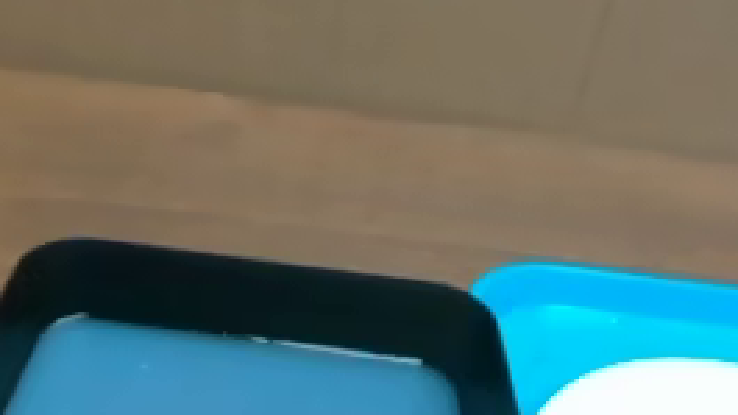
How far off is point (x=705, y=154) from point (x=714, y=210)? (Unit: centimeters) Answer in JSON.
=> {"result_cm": 8.2}
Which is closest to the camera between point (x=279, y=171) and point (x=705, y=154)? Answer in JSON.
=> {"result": "point (x=279, y=171)"}
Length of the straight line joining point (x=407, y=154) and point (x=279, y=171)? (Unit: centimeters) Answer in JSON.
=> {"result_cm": 8.7}
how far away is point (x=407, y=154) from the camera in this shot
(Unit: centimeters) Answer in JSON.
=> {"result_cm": 56.6}
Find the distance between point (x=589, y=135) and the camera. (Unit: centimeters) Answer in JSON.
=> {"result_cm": 63.4}
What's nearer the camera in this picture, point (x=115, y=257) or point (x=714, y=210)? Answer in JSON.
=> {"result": "point (x=115, y=257)"}
